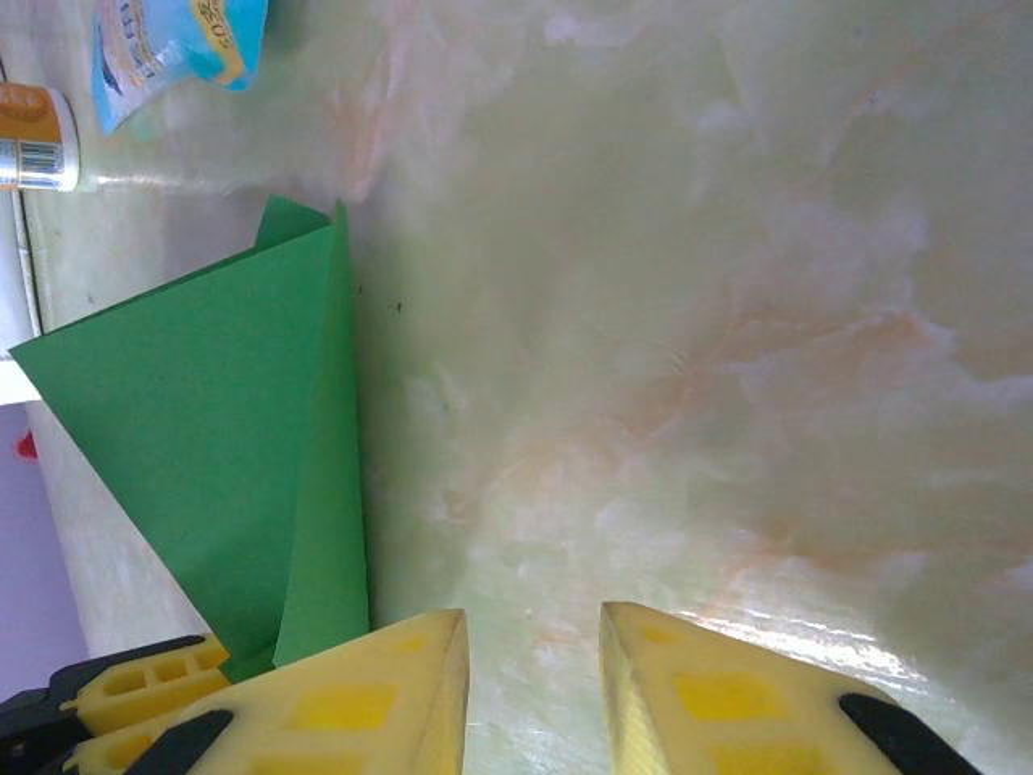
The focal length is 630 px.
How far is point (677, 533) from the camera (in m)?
0.113
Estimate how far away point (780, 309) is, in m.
0.093
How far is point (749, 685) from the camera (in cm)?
7.0
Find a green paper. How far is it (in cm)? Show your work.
Pixel: (202, 391)
Edges: (177, 281), (367, 607)
Size in pixels = sqrt((367 - 177)**2 + (607 - 281)**2) = 377 px
Actual size ~ 10.5 cm
Depth = focal length * actual size / size in pixels = 630 * 10.5 / 377 = 17.5 cm
